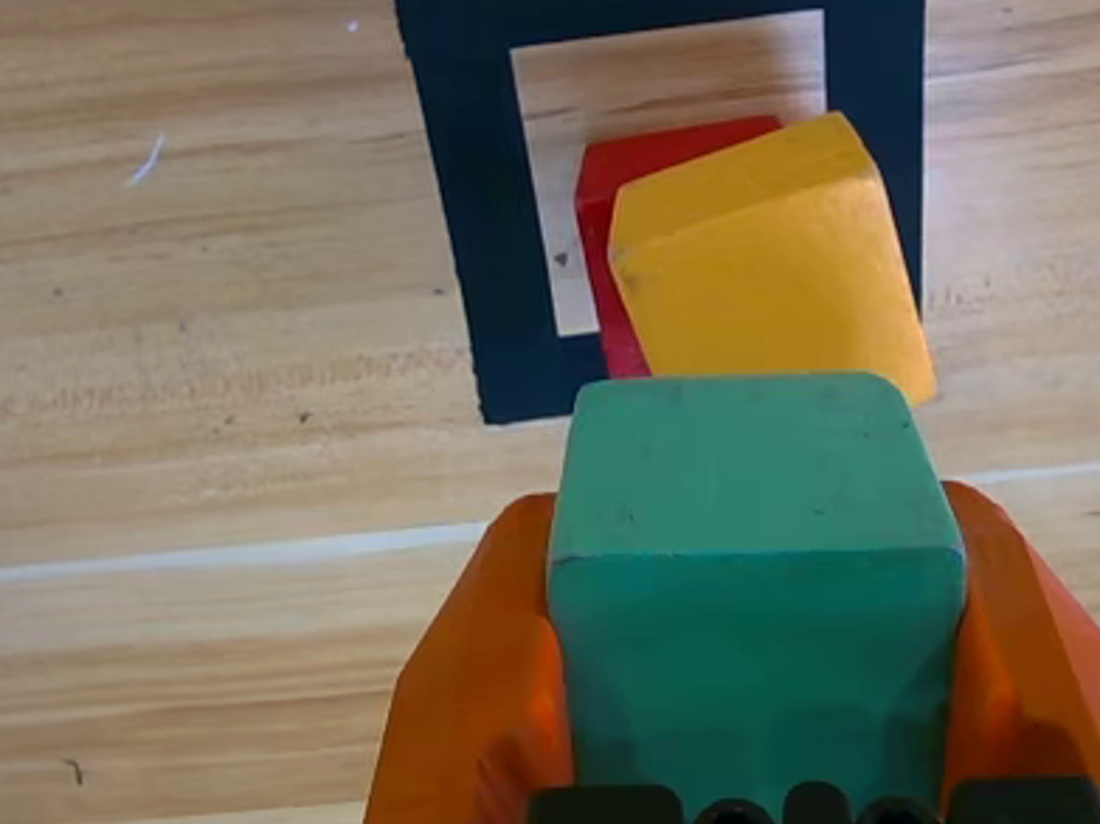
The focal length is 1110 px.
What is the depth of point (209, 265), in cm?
24.0
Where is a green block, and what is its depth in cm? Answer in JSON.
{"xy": [760, 577], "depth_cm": 10.9}
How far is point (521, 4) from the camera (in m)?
0.215
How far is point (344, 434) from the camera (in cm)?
26.2
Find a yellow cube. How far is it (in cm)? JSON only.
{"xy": [752, 260], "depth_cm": 15.9}
